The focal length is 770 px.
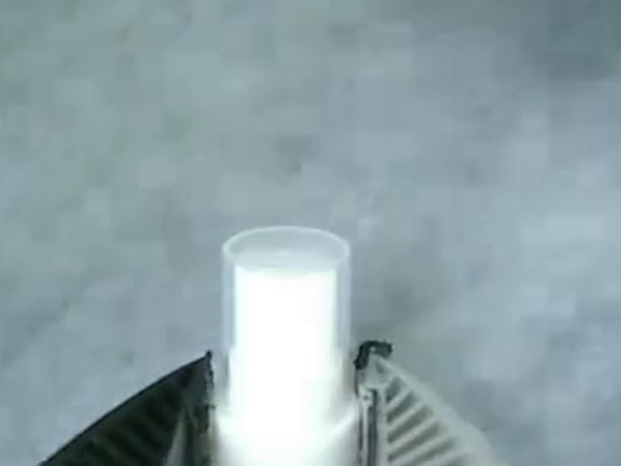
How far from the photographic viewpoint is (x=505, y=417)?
14.4 cm

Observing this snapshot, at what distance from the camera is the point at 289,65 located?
13.3cm

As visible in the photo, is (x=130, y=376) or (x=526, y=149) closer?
(x=526, y=149)

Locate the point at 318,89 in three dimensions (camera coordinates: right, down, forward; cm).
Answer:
(0.1, -2.4, 13.3)

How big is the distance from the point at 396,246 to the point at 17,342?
0.266 feet

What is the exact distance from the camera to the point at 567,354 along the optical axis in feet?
0.456

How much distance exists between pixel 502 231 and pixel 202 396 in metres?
0.058

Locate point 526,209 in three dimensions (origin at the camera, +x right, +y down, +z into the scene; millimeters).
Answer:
(36, -4, 133)

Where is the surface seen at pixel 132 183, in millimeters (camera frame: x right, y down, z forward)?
(-33, -9, 143)

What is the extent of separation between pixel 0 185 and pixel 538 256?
0.101 metres

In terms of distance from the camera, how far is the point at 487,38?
0.127 meters

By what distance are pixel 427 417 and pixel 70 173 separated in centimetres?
7.9

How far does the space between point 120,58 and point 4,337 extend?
0.064 m

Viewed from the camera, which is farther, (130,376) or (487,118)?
(130,376)

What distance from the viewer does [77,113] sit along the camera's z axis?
0.462 ft

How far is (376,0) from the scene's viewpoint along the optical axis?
128 millimetres

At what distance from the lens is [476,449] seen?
10.7cm

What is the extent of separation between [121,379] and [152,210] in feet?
0.122

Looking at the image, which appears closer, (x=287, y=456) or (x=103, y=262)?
(x=287, y=456)

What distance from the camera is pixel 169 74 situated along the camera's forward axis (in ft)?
0.446

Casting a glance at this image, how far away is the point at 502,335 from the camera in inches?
5.51
